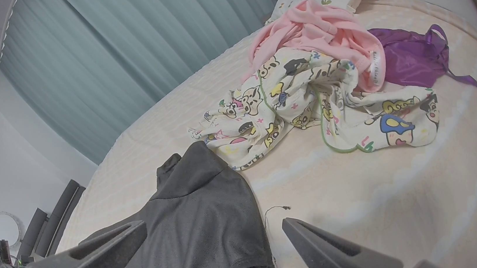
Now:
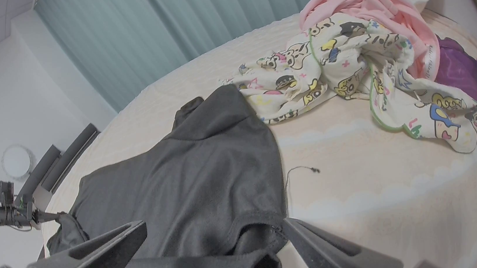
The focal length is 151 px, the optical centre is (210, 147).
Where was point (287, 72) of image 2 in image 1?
[246, 118]
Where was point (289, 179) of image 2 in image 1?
[267, 219]
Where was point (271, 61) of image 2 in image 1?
[230, 109]
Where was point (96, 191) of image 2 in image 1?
hidden
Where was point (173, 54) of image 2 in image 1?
[140, 97]
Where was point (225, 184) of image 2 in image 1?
[217, 236]
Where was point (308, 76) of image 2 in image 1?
[264, 121]
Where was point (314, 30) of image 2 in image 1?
[262, 71]
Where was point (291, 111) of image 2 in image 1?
[257, 156]
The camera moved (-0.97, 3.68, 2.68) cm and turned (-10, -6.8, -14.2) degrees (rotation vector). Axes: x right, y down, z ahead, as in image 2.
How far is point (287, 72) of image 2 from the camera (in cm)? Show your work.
In image 1: (246, 118)
Lens distortion: too large to triangulate
Depth by eye ≈ 16.7 cm
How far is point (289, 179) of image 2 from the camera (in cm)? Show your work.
In image 1: (267, 219)
Lens distortion: too large to triangulate
Depth by eye ≈ 12.1 cm
